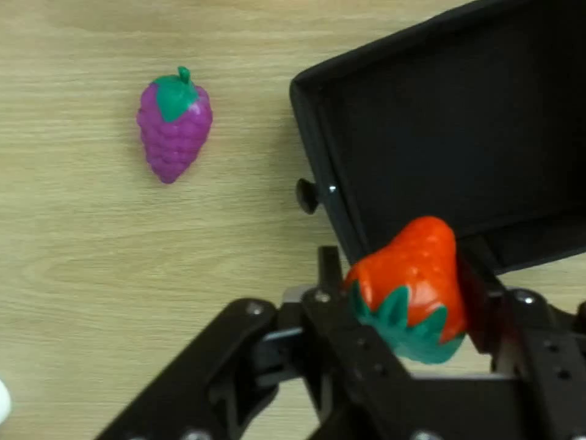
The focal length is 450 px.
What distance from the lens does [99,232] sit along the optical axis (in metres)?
0.367

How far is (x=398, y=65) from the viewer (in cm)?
28.3

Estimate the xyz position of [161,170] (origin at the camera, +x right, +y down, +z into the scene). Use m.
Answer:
(-0.090, -0.034, 0.315)

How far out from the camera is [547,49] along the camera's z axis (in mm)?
264

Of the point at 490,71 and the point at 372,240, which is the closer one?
the point at 490,71

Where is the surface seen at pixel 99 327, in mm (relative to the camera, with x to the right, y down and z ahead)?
(-166, 93, 395)

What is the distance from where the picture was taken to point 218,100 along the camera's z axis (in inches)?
12.43

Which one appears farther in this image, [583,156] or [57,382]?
[57,382]

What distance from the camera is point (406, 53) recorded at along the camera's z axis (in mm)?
277

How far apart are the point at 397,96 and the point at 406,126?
0.020m

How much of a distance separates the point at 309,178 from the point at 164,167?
0.100 meters

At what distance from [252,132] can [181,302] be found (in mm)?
153

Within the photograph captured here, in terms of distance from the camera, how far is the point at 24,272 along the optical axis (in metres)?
0.394

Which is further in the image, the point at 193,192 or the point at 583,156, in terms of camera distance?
the point at 193,192

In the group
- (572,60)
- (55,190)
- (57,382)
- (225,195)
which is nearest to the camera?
(572,60)

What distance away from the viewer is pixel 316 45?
0.292m

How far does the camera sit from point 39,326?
40.8 cm

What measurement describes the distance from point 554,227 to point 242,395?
9.52 inches

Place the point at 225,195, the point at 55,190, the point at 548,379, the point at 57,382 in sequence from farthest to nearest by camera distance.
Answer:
the point at 57,382, the point at 55,190, the point at 225,195, the point at 548,379

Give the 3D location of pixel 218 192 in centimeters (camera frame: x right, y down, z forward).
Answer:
(-5.5, -2.0, 33.6)

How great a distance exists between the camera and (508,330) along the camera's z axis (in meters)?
0.114

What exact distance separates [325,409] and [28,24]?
0.347 m

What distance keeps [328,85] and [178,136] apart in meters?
0.103
